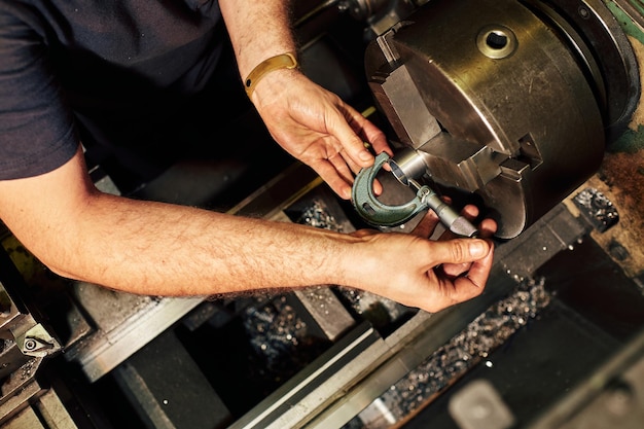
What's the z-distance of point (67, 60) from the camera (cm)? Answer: The depth is 76.5 cm.
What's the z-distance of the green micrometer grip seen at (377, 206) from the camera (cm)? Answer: The depth is 76.7 cm.
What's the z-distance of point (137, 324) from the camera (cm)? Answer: The depth is 86.8 cm.
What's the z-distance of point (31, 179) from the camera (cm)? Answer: The depth is 68.8 cm.
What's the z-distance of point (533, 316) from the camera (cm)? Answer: The depth is 101.7 cm.
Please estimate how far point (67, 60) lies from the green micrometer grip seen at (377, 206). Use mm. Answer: I'd say 295 mm.
